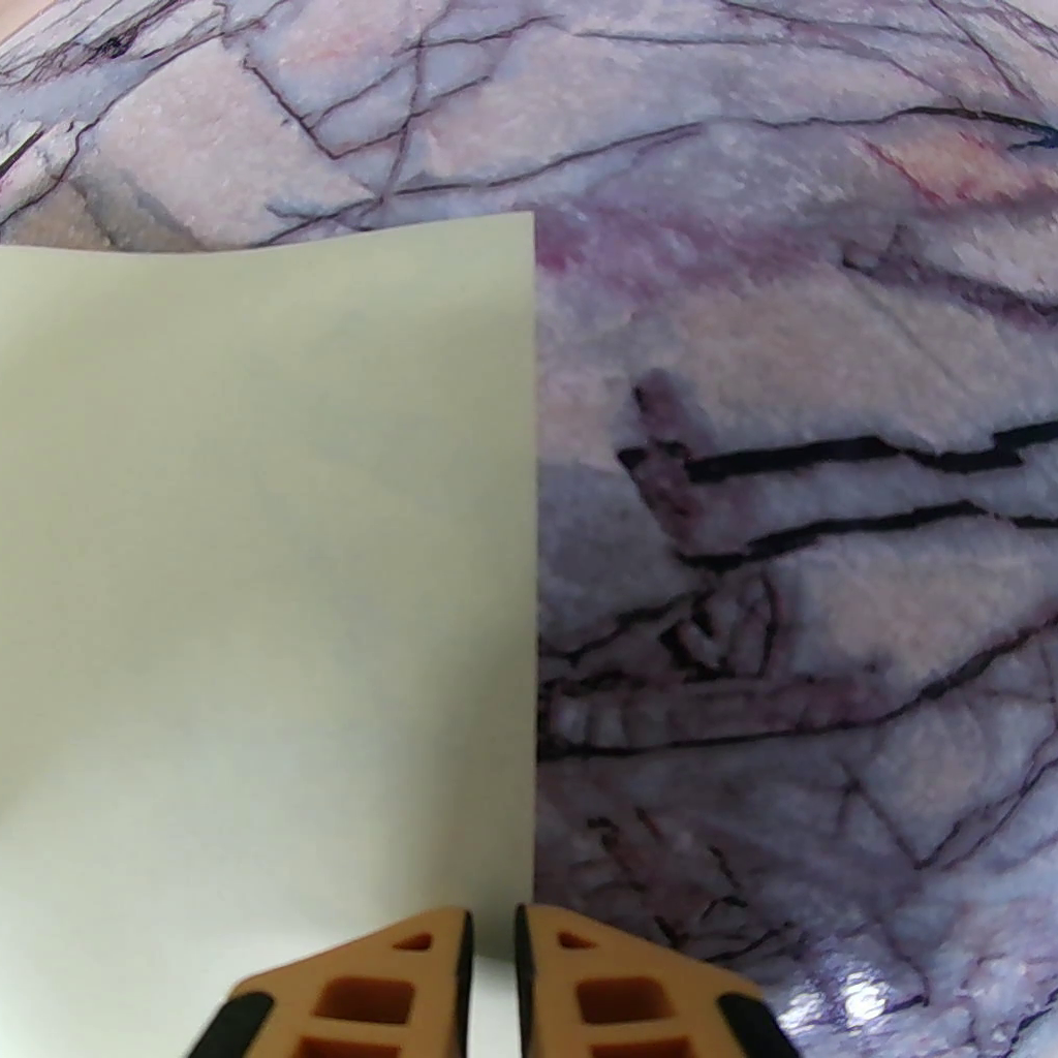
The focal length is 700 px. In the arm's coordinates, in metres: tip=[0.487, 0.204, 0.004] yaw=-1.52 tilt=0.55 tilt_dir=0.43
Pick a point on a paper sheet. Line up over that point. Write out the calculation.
Paper sheet: pixel (221, 508)
Going straight down, the gripper lands at: (521, 871)
Error right in the picture ≈ -0.048 m
Error up in the picture ≈ 0.054 m
Picture right, in the arm's axes = (cos(yaw), sin(yaw)) = (cos(-1.52), sin(-1.52)) = (0.051, -0.999)
Picture up, in the arm's axes = (-sin(yaw), cos(yaw)) = (0.999, 0.051)
Move = error right · picture right + error up · picture up = -0.048 · (0.051, -0.999) + 0.054 · (0.999, 0.051) = (0.051, 0.051) m
Target = tip + move = (0.487, 0.204) + (0.051, 0.051) = (0.538, 0.255) m
Length of the move = √(0.051² + 0.051²) = 0.072 m
Lined up to begin with (within 0.02 m)? 0.072 ≥ 0.02, so no
